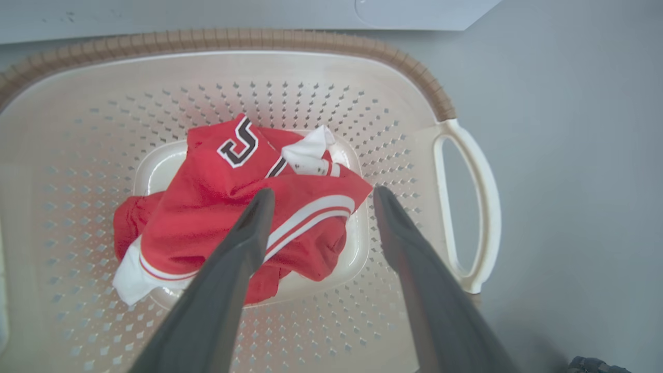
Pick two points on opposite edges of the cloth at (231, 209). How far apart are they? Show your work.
Physical span ≈ 21.6 cm
Opposite edges: (117, 210), (357, 208)
Span in the image = √((357 - 117)² + (210 - 208)²) = 240 px
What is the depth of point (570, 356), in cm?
36.7
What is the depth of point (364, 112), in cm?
23.9
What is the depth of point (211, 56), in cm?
16.2
